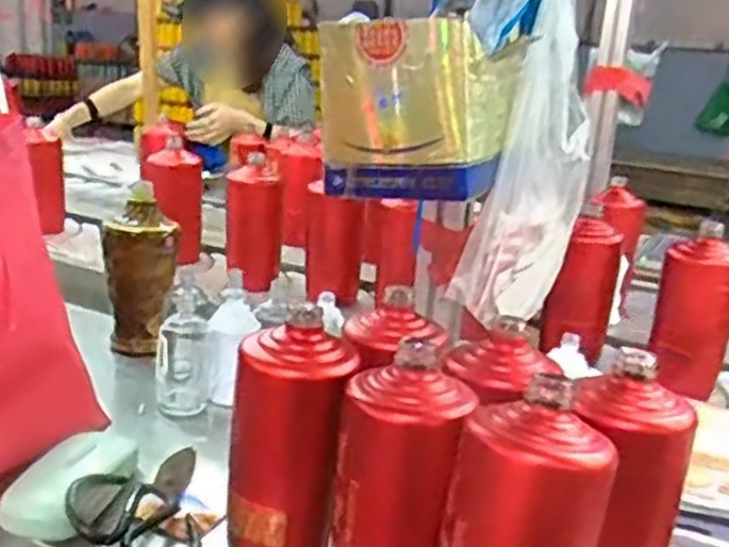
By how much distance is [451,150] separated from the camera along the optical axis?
2.010 ft

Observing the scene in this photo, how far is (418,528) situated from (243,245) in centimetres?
70.5

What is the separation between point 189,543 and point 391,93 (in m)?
0.375

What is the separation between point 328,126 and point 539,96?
7.35 inches

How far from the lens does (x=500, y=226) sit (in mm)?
689

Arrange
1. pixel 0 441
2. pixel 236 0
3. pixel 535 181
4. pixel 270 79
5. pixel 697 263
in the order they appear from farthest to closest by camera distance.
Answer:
1. pixel 236 0
2. pixel 270 79
3. pixel 697 263
4. pixel 535 181
5. pixel 0 441

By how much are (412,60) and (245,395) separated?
0.279 metres

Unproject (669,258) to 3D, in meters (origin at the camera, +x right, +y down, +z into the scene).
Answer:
(0.331, -0.016, 0.845)

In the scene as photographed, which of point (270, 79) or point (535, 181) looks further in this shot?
point (270, 79)

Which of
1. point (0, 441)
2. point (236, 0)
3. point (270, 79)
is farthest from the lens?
point (236, 0)

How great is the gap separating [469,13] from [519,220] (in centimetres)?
18.6

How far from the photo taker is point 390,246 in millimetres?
985

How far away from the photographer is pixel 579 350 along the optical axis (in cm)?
80.7

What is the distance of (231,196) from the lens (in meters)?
1.110

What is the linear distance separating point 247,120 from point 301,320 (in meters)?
1.617

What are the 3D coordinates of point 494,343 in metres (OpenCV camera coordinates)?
(0.091, 0.049, 0.540)

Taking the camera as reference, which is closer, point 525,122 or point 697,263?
point 525,122

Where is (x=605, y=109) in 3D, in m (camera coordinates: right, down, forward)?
(0.389, -0.265, 1.271)

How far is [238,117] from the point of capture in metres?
2.052

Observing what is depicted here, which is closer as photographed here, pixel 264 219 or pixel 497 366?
pixel 497 366

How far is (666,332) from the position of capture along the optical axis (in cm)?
89.3

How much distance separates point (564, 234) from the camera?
28.72 inches

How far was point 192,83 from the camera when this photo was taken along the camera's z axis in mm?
2286
